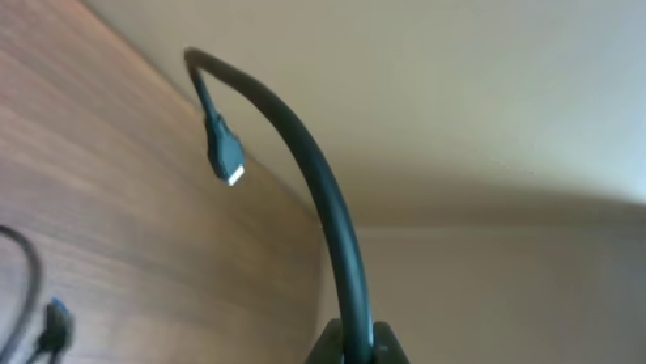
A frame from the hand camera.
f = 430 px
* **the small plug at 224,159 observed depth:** 18.1 cm
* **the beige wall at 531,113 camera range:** 54.6 cm
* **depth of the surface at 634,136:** 57.1 cm
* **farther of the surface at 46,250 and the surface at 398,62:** the surface at 398,62
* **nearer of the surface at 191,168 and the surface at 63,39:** the surface at 63,39
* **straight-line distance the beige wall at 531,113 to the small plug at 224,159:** 49.2 cm
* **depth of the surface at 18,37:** 39.6 cm
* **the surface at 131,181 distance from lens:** 50.0 cm
